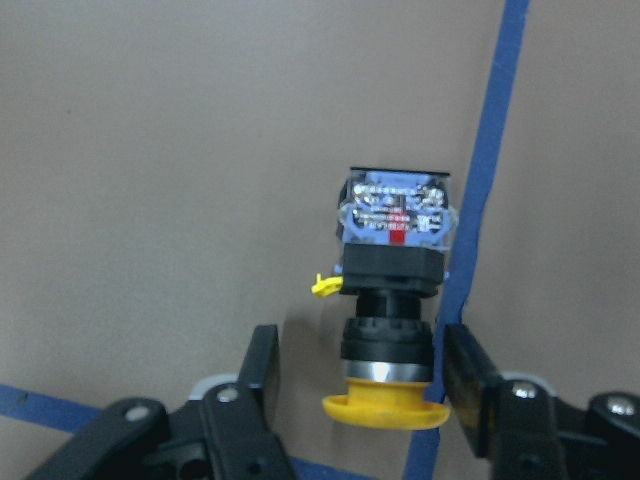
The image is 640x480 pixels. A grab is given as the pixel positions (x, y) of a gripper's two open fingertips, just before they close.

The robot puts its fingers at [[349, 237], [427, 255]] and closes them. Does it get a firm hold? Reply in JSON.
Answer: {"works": false, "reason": "too_narrow"}

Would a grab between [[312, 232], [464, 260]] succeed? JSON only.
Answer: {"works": true}

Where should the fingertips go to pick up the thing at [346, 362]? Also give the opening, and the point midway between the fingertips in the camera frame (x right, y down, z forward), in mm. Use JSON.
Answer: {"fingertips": [[275, 281], [480, 296]], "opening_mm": 72, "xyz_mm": [17, 18, 163]}

